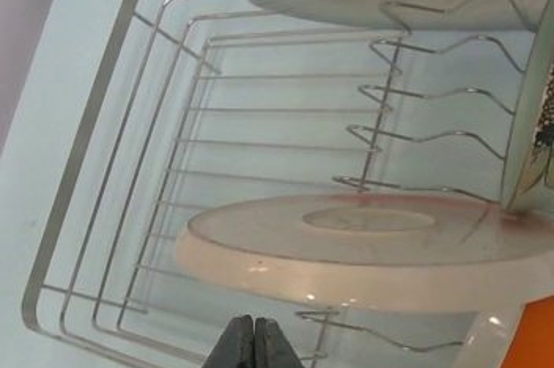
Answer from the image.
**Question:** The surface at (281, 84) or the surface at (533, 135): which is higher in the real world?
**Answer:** The surface at (533, 135).

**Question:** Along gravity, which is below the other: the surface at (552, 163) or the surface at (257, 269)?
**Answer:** The surface at (552, 163).

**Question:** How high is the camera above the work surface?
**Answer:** ~396 millimeters.

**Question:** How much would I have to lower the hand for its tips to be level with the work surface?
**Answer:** ~272 millimeters.

